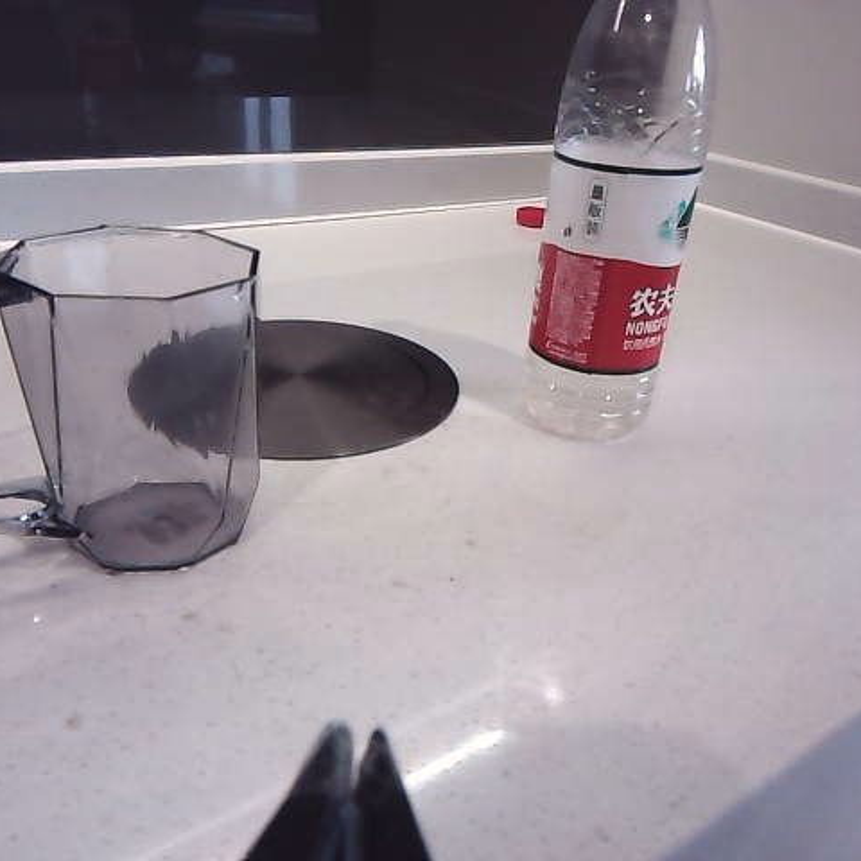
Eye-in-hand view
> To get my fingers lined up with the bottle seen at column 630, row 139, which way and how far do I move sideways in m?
0.084 metres right
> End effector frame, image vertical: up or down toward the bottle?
Up
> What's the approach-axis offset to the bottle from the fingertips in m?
0.280 metres
